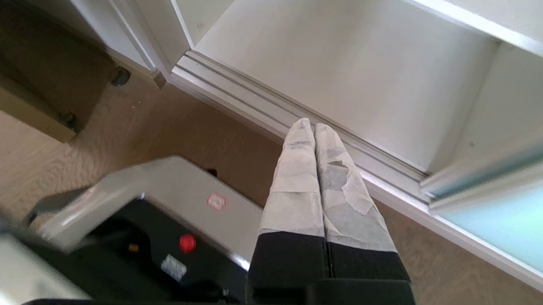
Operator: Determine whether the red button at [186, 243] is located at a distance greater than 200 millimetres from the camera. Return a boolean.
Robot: true
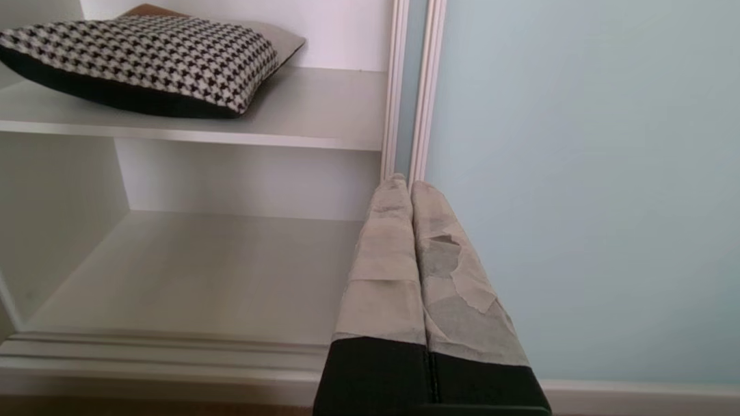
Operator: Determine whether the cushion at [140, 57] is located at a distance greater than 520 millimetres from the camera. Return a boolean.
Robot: true
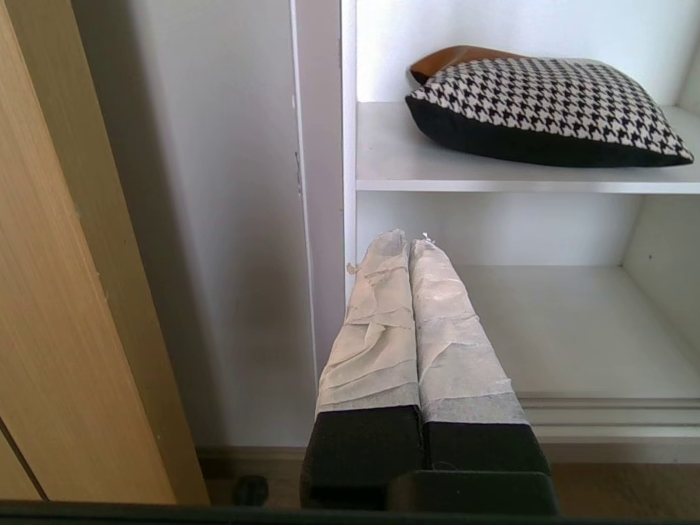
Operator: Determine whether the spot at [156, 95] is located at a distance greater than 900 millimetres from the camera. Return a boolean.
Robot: false
